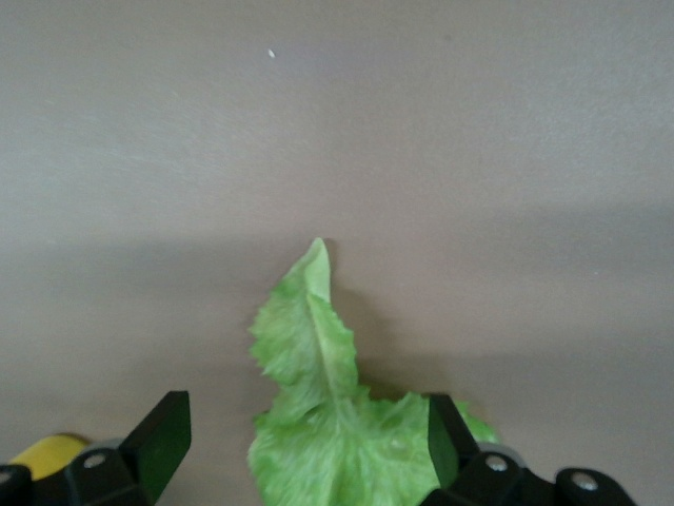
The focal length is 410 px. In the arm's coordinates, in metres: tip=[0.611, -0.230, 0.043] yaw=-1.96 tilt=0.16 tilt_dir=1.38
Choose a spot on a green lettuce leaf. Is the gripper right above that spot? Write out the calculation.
Green lettuce leaf: pixel (331, 447)
Where the gripper would land: (326, 370)
Offset right in the picture ≈ 0.001 m
Offset up in the picture ≈ -0.040 m
Picture right, in the arm's axes = (cos(yaw), sin(yaw)) = (cos(-1.96), sin(-1.96)) = (-0.379, -0.925)
Picture up, in the arm's axes = (-sin(yaw), cos(yaw)) = (0.925, -0.379)
Move = offset right * picture right + offset up * picture up = 0.001 * (-0.379, -0.925) + (-0.040) * (0.925, -0.379) = (-0.037, 0.014) m
Target = tip + move = (0.611, -0.230) + (-0.037, 0.014) = (0.574, -0.216) m
Distance to move = sqrt((-0.037)^2 + 0.014^2) = 0.040 m
Lined up (within 0.02 m)? 0.040 >= 0.02, so no
